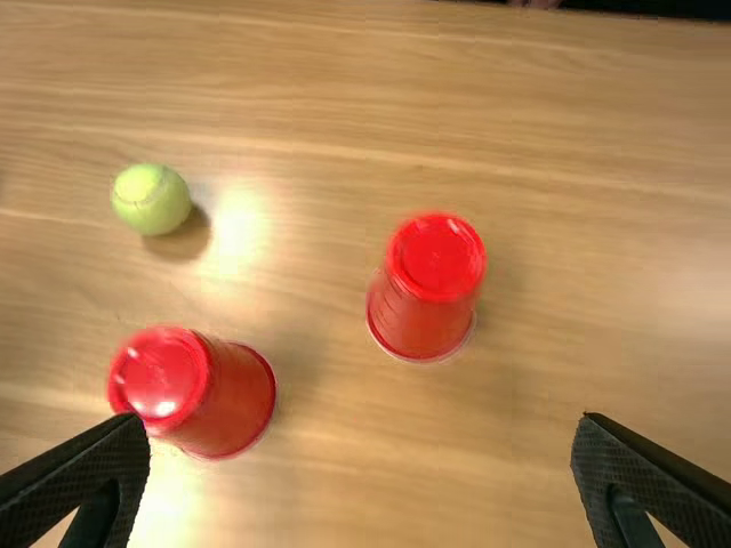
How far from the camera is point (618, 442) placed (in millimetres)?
77

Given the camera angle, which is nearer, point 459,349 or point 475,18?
point 459,349

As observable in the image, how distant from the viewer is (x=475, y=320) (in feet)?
1.255

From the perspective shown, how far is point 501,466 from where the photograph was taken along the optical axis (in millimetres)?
340

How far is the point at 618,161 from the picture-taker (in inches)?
17.13

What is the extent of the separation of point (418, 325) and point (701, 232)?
0.299 meters

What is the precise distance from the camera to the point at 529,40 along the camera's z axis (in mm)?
497

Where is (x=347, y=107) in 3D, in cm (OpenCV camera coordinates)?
(-1.1, -18.0, 47.2)

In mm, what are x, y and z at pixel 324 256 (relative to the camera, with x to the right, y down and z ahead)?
(-31, -18, 410)

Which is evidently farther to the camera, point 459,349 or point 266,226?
point 266,226

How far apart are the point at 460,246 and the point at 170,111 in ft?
1.216

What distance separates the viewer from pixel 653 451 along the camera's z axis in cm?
7.2

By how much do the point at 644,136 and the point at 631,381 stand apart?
253 mm

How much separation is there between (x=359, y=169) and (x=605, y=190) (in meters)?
0.240

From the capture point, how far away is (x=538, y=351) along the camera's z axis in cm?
37.1

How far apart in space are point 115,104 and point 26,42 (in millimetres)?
163

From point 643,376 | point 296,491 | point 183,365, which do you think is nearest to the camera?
point 183,365

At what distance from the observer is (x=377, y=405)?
360 millimetres

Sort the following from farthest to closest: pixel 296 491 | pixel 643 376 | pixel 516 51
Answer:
pixel 516 51 > pixel 643 376 > pixel 296 491

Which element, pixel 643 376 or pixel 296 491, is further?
pixel 643 376

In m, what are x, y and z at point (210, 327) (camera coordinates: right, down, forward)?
(-0.129, 0.045, 0.389)

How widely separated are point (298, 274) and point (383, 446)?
6.48 inches

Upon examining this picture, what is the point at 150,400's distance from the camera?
0.254m
